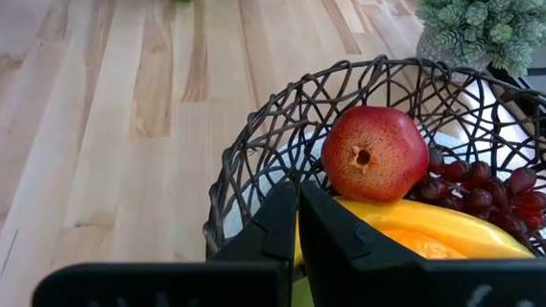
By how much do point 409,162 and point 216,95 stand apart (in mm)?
236

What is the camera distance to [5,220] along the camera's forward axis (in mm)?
264

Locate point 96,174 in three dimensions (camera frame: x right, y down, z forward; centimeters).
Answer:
(-17.0, 2.0, 29.8)

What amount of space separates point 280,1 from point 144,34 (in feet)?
0.742

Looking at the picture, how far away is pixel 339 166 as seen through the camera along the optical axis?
0.754 feet

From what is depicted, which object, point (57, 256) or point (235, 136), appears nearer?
point (57, 256)

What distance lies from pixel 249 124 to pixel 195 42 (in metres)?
0.272

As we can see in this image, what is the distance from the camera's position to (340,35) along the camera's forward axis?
0.468 m

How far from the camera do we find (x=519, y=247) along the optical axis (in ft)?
0.758

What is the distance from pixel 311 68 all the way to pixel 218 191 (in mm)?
286

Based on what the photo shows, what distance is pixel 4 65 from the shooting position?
0.366 metres

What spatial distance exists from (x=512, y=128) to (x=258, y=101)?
0.319m

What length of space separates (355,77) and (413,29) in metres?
0.174

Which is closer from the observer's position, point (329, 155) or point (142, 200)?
point (329, 155)

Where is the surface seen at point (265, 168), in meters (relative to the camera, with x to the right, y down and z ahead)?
(-0.006, 0.012, 0.252)

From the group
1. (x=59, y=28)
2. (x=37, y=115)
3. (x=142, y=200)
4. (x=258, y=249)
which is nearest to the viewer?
(x=258, y=249)

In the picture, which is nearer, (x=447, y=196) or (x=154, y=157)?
(x=447, y=196)

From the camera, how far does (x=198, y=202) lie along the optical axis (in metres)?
0.291

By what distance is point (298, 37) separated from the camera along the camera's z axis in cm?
45.3

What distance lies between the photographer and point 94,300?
3.5 centimetres

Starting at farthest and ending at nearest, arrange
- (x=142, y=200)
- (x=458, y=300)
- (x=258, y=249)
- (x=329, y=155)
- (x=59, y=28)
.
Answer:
(x=59, y=28)
(x=142, y=200)
(x=329, y=155)
(x=258, y=249)
(x=458, y=300)

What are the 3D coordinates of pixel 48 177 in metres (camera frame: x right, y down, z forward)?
(-0.212, 0.022, 0.290)

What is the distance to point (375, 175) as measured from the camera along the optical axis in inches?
8.60
